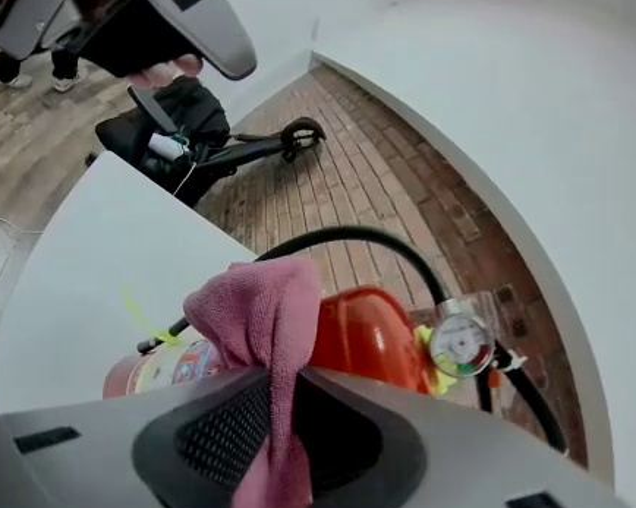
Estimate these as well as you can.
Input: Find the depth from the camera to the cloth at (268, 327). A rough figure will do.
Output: 102 millimeters
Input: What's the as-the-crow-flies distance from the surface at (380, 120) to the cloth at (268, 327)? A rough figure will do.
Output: 1056 millimeters
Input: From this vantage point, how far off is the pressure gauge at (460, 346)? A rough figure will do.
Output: 114 millimeters
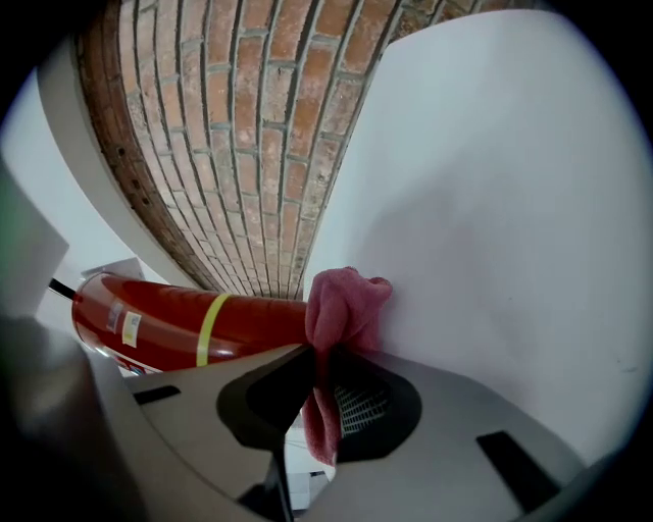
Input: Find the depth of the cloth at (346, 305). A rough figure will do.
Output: 101 millimeters
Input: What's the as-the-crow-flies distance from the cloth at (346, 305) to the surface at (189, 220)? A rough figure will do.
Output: 619 millimeters
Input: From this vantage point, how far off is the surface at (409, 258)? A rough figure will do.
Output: 104 millimeters
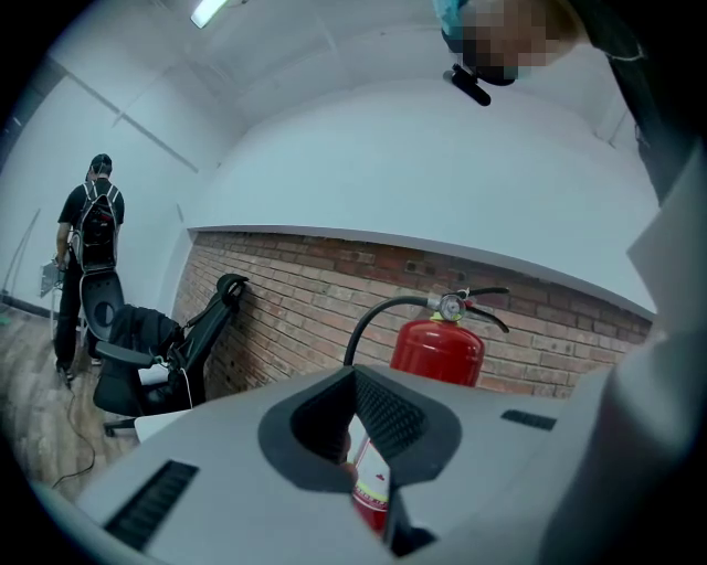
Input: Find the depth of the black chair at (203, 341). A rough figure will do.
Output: 560 millimeters
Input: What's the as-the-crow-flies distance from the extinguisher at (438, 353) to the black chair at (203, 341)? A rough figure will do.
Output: 850 millimeters
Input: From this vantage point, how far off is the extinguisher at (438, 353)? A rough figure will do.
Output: 180 millimeters
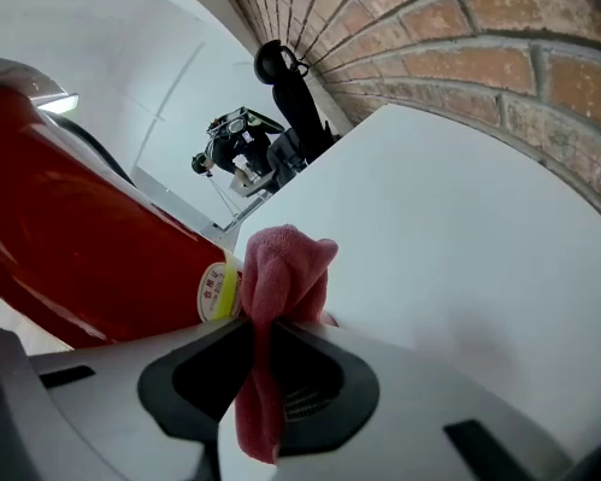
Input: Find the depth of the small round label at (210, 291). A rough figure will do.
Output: 94 millimeters
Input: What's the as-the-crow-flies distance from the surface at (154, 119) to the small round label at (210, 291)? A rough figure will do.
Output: 3071 millimeters
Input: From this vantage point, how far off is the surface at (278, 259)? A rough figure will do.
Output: 108 millimeters
